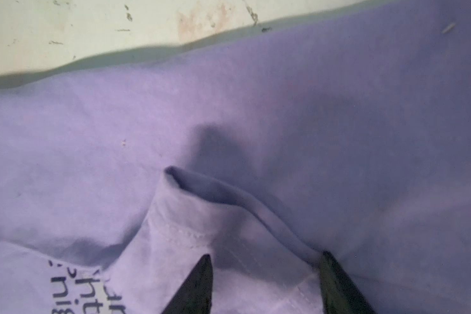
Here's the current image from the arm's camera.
[request] Tell me how far the end effector's fingertips are from the lilac cloth at (364, 135). Reply in plain English.
[reply] Approximately 6.8cm.
